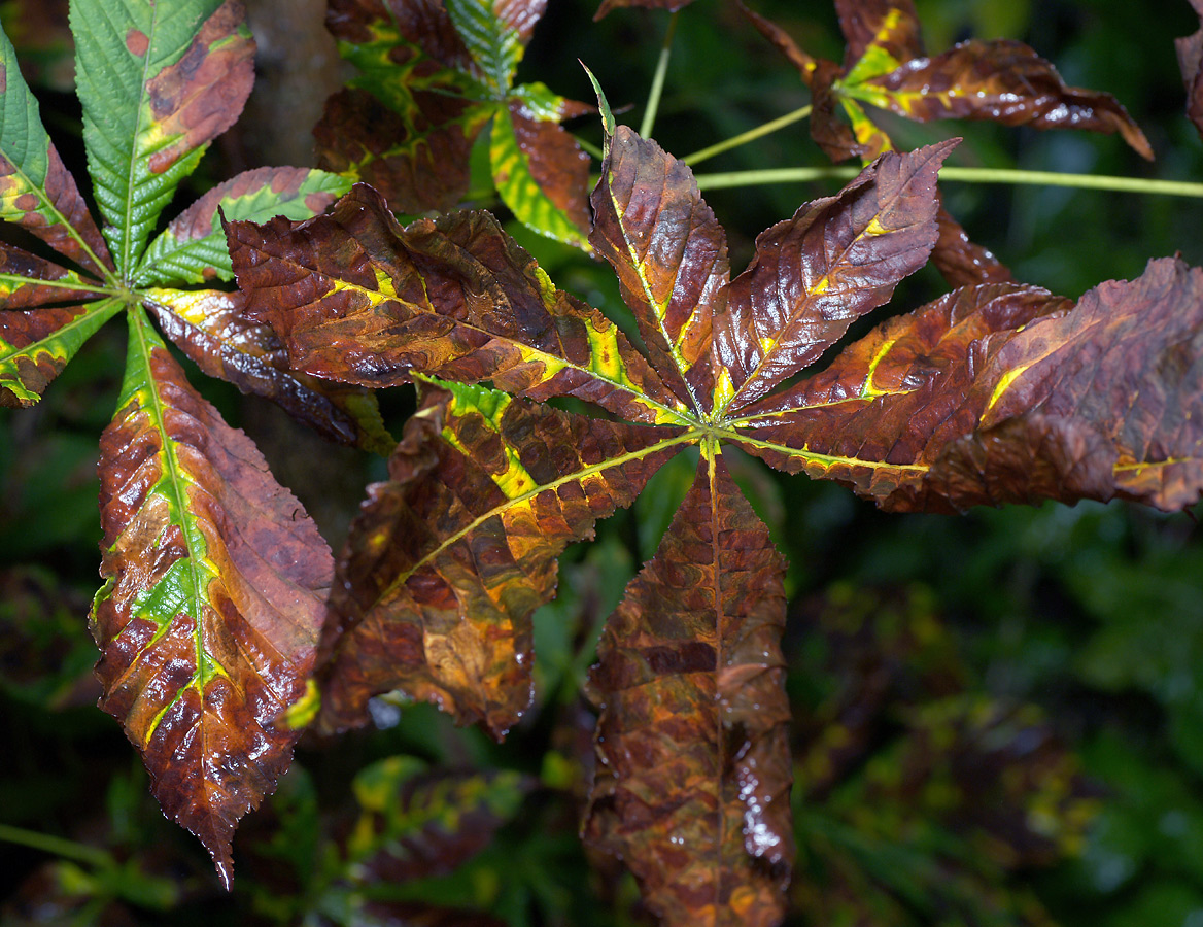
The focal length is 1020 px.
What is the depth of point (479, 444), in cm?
23.1
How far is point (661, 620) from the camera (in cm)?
24.1
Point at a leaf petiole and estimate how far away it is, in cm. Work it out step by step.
Location: (747, 136)
Endpoints: (685, 163), (810, 109)
Span in pixels = sqrt((810 - 685)^2 + (163 - 109)^2) = 136 px
Physical span ≈ 4.5 cm
Depth = focal length * physical span / span in pixels = 1020 * 4.5 / 136 = 33.8 cm
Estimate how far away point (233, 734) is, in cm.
22.5
